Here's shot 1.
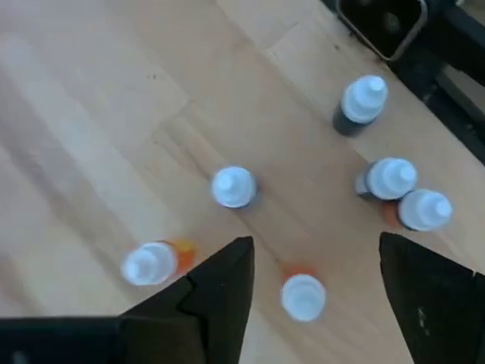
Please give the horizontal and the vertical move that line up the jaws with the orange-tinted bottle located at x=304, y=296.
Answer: Adjust 0.2 cm left and 2.7 cm down.
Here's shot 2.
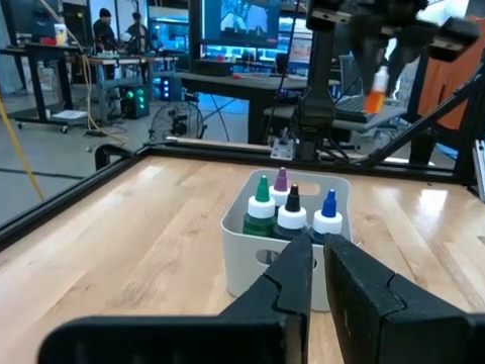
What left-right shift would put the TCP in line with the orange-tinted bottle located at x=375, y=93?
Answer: Probably 8.5 cm right.
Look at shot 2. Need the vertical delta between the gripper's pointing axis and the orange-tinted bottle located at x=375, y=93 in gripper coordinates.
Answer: Estimate: 2.9 cm up.
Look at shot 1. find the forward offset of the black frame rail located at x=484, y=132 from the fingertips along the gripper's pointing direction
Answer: 7.5 cm along the approach axis.
